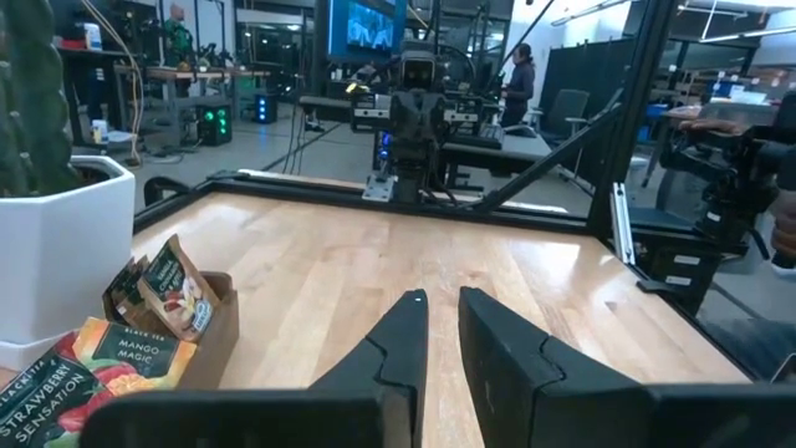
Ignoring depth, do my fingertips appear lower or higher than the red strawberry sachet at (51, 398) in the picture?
higher

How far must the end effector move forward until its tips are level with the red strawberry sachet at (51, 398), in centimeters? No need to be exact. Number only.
6

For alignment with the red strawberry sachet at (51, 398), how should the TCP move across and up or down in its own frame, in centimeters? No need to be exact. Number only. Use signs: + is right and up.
(-19, -10)

